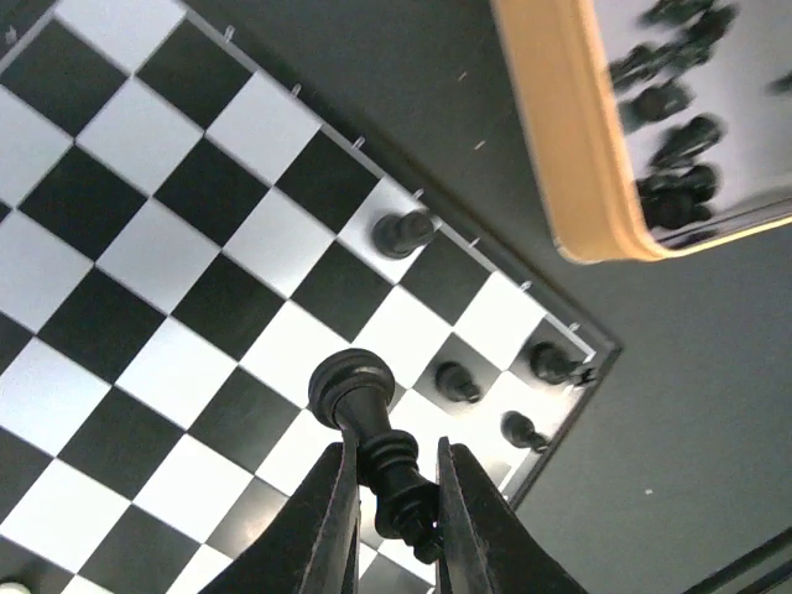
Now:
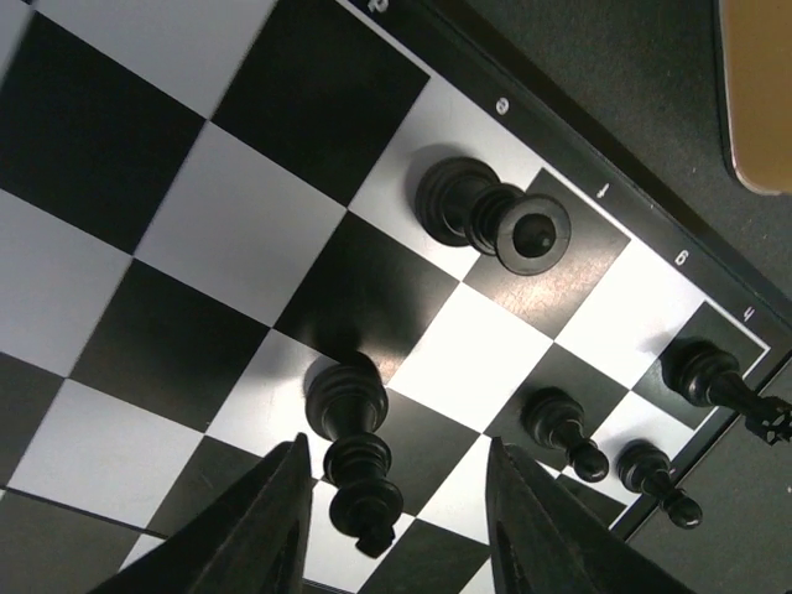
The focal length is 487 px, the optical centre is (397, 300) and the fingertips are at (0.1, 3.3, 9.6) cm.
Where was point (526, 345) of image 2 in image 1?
[435, 330]
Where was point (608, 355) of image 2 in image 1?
[488, 346]
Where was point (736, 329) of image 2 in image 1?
[569, 336]
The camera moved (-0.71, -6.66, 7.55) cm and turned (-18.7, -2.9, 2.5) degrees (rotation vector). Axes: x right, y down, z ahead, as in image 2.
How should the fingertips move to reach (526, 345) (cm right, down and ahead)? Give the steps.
Match in image 1: (435, 330)
Lens distortion: small
Corrected for the turn = (435, 330) rotated by (18.7, 2.9, -2.5) degrees = (460, 165)
Shift in y = 165 - 345 = -180 px
Pixels from centre = 165 - 300 = -135 px
Depth = (focal length * move down - pixels from centre * move ahead) / shift = (487 * (-6.66) - (-135) * 7.55) / (-180) = (-3243.42 - (-1019.25)) / (-180) = -2224.17 / (-180) = 12.4 cm
Right of the camera = (x - centre x) * depth / focal length = (526 - 397) * 12.4 / 487 = 3.3 cm
Down from the camera = (y - centre y) * depth / focal length = (345 - 300) * 12.4 / 487 = 1.1 cm
From the fingertips = (right, down, depth) - fingertips = (3.3, 1.1, 12.4) - (0.1, 3.3, 9.6) = (3.2, -2.2, 2.8) cm
Is that point where the fingertips would close? no
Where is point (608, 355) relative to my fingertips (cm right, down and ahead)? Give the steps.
Match in image 1: (488, 346)
Lens distortion: small
Corrected for the turn = (488, 346) rotated by (18.7, 2.9, -2.5) degrees = (515, 180)
Shift in y = 180 - 355 = -175 px
Pixels from centre = 180 - 300 = -120 px
Depth = (focal length * move down - pixels from centre * move ahead) / shift = (487 * (-6.66) - (-120) * 7.55) / (-175) = (-3243.42 - (-906)) / (-175) = -2337.42 / (-175) = 13.4 cm
Right of the camera = (x - centre x) * depth / focal length = (608 - 397) * 13.4 / 487 = 5.8 cm
Down from the camera = (y - centre y) * depth / focal length = (355 - 300) * 13.4 / 487 = 1.5 cm
From the fingertips = (right, down, depth) - fingertips = (5.8, 1.5, 13.4) - (0.1, 3.3, 9.6) = (5.7, -1.8, 3.8) cm
Is that point where the fingertips would close? no
